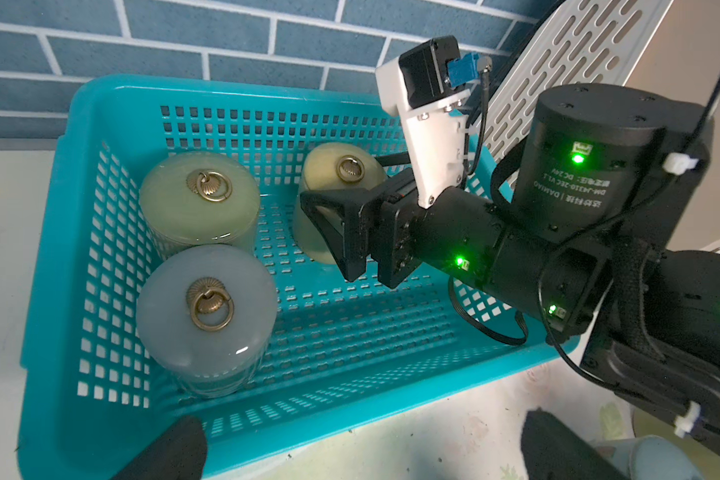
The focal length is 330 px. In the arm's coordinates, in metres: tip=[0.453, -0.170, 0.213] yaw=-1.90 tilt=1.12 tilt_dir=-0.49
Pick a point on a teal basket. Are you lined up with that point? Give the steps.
Teal basket: pixel (371, 349)
Spot straight below the gripper: (302, 449)
Error right in the picture ≈ 0.074 m
Error up in the picture ≈ 0.082 m
Picture right, in the arm's axes = (cos(yaw), sin(yaw)) = (cos(-1.90), sin(-1.90)) = (-0.323, -0.946)
Picture up, in the arm's axes = (-sin(yaw), cos(yaw)) = (0.946, -0.323)
Move = error right × picture right + error up × picture up = 0.074 × (-0.323, -0.946) + 0.082 × (0.946, -0.323) = (0.054, -0.096) m
Goal = tip + move = (0.453, -0.170) + (0.054, -0.096) = (0.507, -0.266) m
Distance to move = √(0.054² + (-0.096)²) = 0.110 m
Lined up (within 0.02 m)? 0.110 ≥ 0.02, so no
